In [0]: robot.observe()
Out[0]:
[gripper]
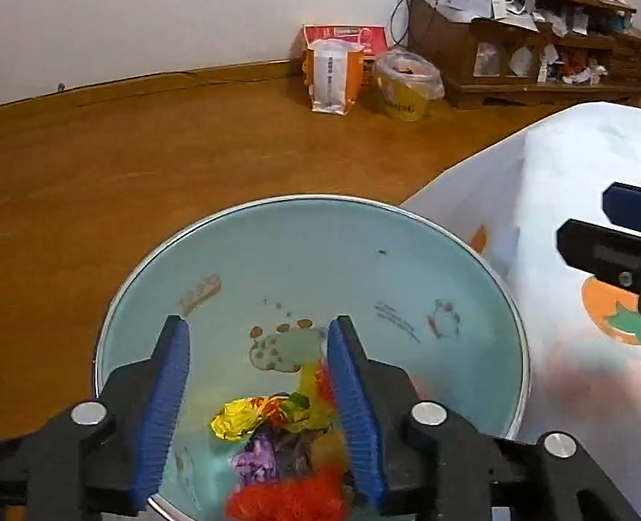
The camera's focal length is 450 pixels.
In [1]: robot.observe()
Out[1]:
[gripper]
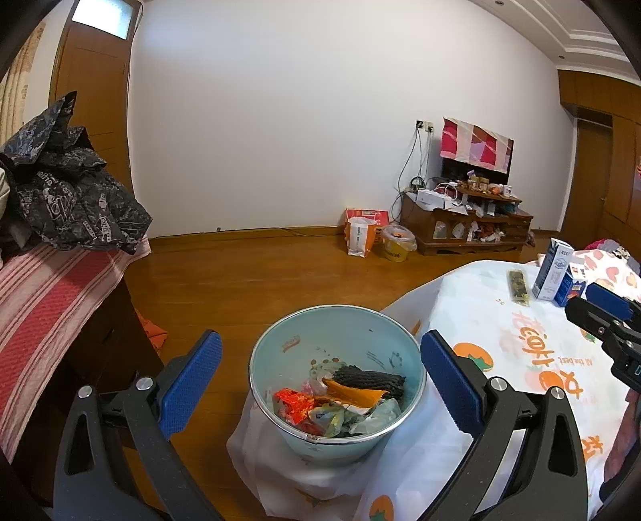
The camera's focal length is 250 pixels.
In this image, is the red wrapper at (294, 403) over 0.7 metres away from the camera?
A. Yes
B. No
B.
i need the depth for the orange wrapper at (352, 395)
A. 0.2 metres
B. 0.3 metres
B.
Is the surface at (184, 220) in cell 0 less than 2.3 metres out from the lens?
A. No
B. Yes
B.
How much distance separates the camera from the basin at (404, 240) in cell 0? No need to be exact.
0.3 metres.
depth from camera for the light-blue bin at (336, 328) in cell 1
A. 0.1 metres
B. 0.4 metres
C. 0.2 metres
B.
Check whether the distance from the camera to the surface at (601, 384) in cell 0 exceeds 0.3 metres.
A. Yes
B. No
B.
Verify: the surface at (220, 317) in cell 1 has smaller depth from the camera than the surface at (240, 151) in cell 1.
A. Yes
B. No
A.
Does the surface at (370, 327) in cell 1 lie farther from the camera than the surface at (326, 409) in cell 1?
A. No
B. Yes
B.
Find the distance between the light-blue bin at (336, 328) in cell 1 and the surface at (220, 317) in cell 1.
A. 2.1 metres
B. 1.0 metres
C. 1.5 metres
B.
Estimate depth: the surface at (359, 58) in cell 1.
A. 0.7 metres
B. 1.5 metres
B.
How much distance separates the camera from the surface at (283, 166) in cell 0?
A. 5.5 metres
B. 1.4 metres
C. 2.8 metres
B.
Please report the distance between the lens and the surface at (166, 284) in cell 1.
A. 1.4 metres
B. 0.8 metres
A.
